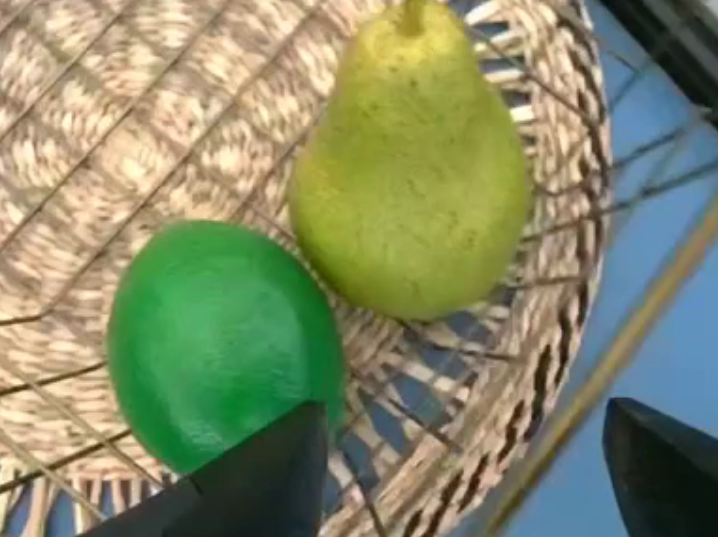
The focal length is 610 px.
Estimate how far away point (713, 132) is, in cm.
25.0
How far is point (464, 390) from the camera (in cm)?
22.7
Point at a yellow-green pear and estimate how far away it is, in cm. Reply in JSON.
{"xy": [413, 155], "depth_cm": 15.5}
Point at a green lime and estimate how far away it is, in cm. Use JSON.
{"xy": [225, 343], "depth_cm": 16.3}
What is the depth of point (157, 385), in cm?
16.6
